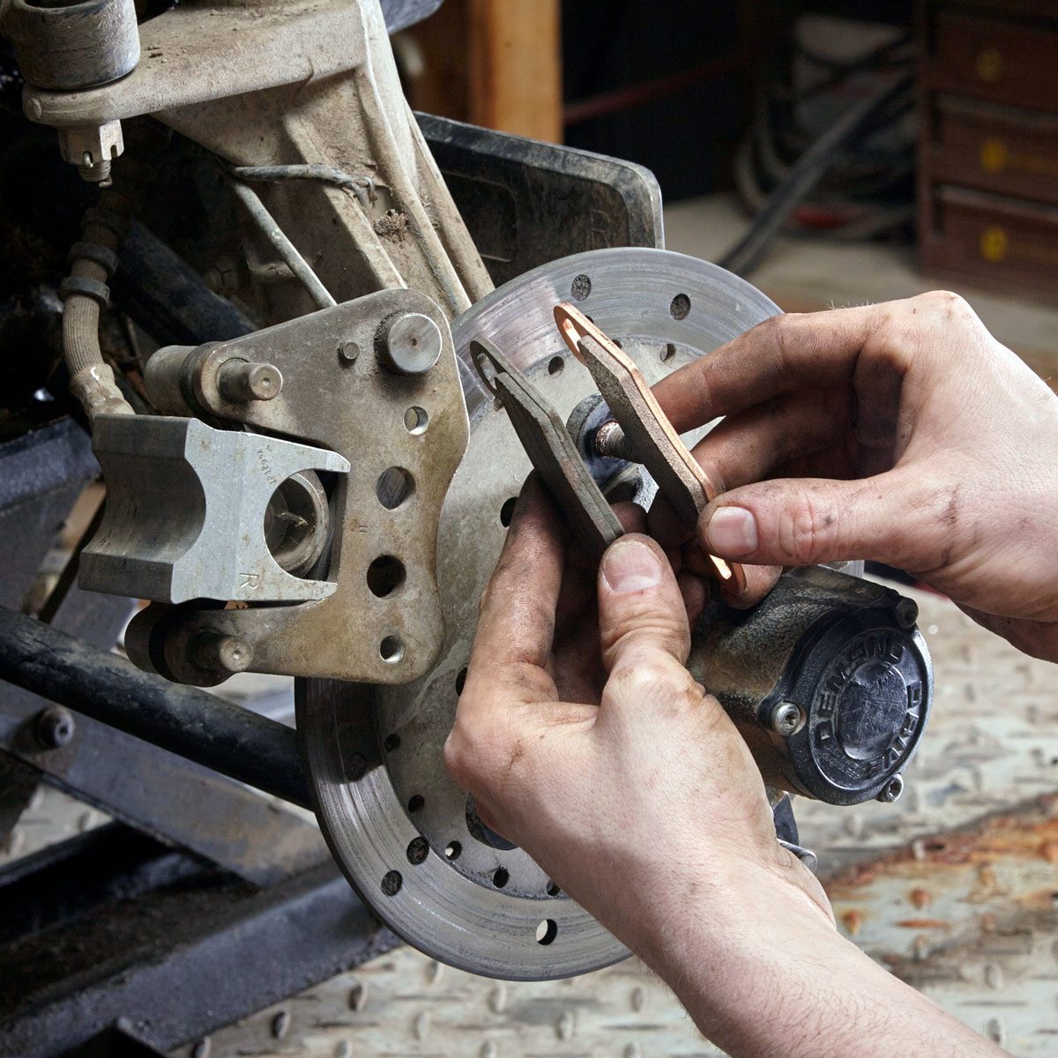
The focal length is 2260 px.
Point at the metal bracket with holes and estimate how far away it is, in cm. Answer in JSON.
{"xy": [371, 509], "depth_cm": 75.8}
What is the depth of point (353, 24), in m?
0.823
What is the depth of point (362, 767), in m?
0.811
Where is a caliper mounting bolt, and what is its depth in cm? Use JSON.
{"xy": [411, 344], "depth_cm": 75.1}
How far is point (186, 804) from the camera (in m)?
1.100
